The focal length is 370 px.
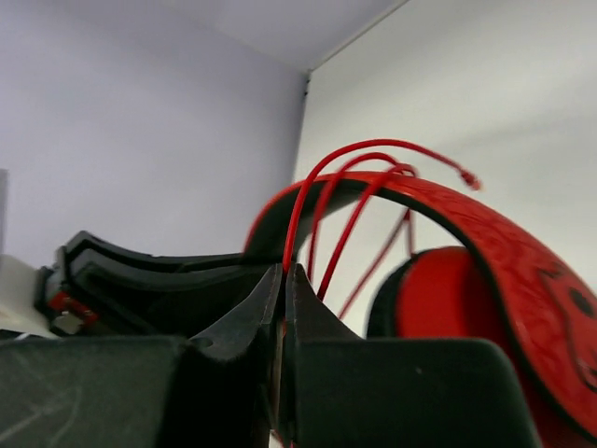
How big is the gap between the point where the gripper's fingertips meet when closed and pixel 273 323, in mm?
59

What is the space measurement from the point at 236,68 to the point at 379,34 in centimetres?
31.3

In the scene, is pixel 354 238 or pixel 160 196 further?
pixel 160 196

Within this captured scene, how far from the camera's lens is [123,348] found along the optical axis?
33 mm

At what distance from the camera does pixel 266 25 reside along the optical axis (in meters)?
0.674

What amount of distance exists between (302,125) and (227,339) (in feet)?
2.397

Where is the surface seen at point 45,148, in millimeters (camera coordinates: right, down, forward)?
(-418, -127, 597)

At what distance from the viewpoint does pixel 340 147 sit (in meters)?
0.629

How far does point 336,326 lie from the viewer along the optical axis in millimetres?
86

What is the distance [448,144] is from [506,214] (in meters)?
0.118

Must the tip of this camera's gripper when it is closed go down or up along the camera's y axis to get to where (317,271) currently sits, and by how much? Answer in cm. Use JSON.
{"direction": "down", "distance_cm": 5.4}

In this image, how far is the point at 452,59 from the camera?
451 millimetres

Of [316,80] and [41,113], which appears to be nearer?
[41,113]

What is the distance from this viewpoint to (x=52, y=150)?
602mm

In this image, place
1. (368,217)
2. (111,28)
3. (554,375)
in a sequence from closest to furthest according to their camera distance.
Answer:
(554,375)
(368,217)
(111,28)

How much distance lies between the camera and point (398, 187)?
0.475ft

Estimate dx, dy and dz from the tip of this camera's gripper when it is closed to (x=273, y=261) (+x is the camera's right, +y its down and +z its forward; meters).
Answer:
(-0.011, 0.002, 0.075)

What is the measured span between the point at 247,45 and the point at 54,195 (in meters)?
0.471

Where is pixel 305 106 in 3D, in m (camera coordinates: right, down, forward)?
(0.011, -0.254, 0.782)

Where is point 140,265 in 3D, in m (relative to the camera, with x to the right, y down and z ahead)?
(-0.088, 0.021, 0.203)

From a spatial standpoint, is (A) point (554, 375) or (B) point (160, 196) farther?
(B) point (160, 196)

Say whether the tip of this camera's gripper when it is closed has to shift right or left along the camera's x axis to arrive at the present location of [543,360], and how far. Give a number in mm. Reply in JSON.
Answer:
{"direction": "right", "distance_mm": 78}

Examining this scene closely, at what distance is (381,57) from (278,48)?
246 millimetres

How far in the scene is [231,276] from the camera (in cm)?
20.8

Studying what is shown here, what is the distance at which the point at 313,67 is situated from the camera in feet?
2.530

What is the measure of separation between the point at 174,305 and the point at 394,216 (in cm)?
35.4

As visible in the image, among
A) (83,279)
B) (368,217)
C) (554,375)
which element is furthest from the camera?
(368,217)
